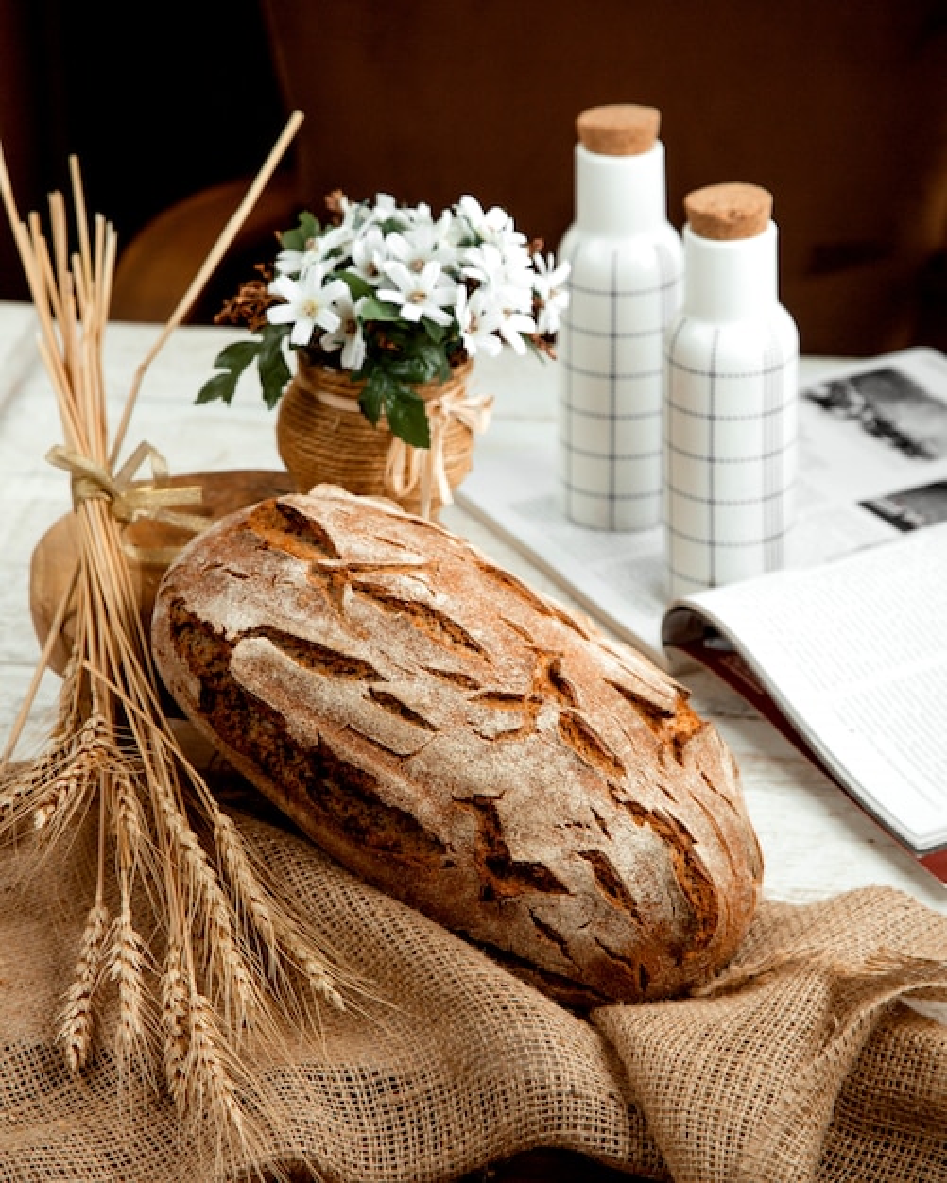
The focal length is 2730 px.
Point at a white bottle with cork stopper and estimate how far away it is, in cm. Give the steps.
Position in the image: (615, 320)
Endpoints: (607, 528), (622, 104)
Size in pixels = sqrt((622 - 607)^2 + (528 - 104)^2) = 424 px
Actual size: about 22.0 cm
Depth = focal length * actual size / size in pixels = 2730 * 22.0 / 424 = 141.7 cm
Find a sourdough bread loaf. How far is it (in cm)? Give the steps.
Position in the image: (465, 741)
Endpoints: (188, 548), (738, 940)
Size in pixels = sqrt((738 - 188)^2 + (940 - 548)^2) = 675 px
Actual size: about 27.2 cm
Depth = focal length * actual size / size in pixels = 2730 * 27.2 / 675 = 110.0 cm
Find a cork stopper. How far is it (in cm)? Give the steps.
Position in the image: (728, 210)
Endpoints: (685, 212), (772, 208)
Size in pixels = sqrt((772 - 685)^2 + (212 - 208)^2) = 87 px
Actual size: about 4.1 cm
Depth = focal length * actual size / size in pixels = 2730 * 4.1 / 87 = 128.7 cm
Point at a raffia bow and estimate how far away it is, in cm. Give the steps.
Position in the image: (133, 494)
Endpoints: (48, 452), (205, 528)
Size in pixels = sqrt((205 - 48)^2 + (528 - 452)^2) = 174 px
Actual size: about 8.0 cm
Depth = focal length * actual size / size in pixels = 2730 * 8.0 / 174 = 125.5 cm
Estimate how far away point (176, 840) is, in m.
1.083
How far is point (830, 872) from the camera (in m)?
1.204
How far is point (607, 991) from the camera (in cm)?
109.0
